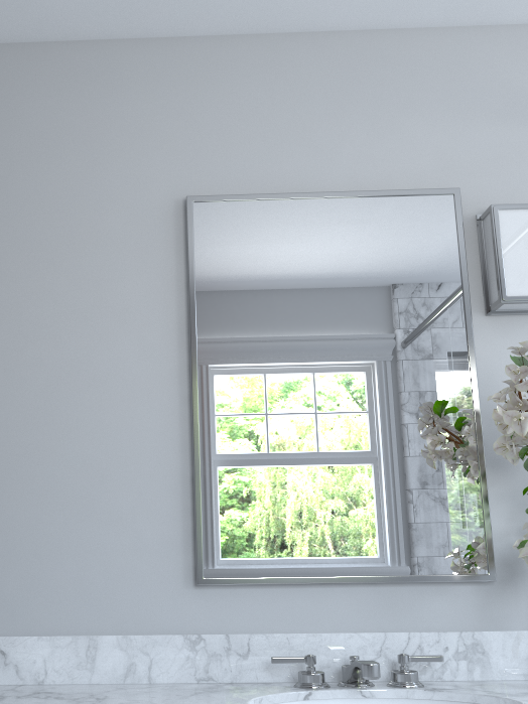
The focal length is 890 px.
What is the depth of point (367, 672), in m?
1.95
